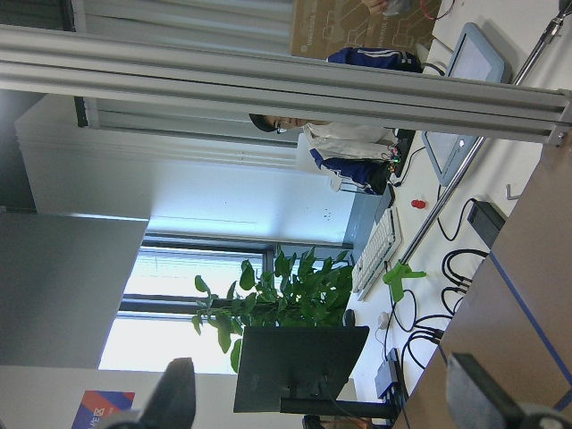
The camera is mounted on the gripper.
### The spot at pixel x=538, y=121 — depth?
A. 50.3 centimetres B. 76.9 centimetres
A. 50.3 centimetres

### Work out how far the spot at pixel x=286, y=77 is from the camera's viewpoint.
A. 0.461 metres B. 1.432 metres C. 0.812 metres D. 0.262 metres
A. 0.461 metres

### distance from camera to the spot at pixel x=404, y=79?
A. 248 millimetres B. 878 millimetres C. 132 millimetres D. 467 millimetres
D. 467 millimetres

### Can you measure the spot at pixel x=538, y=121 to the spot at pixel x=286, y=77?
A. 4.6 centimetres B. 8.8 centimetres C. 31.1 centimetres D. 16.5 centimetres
C. 31.1 centimetres

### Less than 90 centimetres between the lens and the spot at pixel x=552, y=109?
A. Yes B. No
A. Yes

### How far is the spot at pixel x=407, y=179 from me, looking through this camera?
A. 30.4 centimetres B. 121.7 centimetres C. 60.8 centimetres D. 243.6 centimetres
B. 121.7 centimetres

